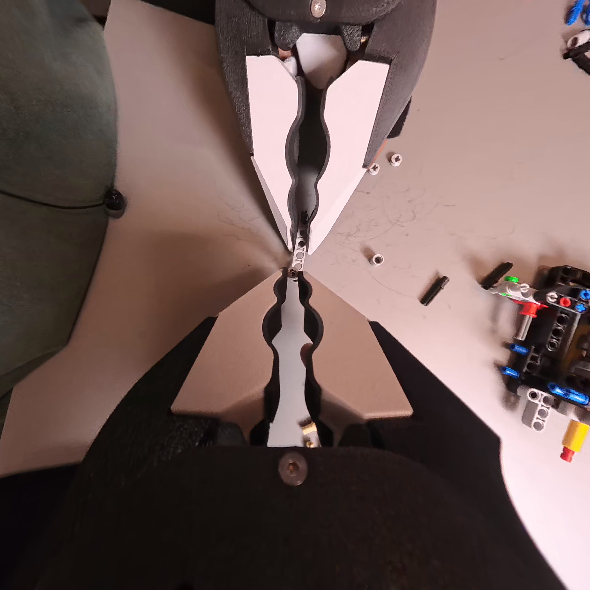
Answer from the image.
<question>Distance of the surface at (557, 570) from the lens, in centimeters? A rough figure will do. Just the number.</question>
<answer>15</answer>
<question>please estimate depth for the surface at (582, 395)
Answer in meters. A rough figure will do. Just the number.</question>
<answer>0.13</answer>
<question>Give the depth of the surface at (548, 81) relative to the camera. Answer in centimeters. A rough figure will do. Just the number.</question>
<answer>18</answer>
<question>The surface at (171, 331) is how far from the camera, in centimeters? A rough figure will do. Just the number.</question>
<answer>18</answer>
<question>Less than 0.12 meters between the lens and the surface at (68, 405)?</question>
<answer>no</answer>
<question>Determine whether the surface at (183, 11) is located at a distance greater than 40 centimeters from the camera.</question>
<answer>no</answer>
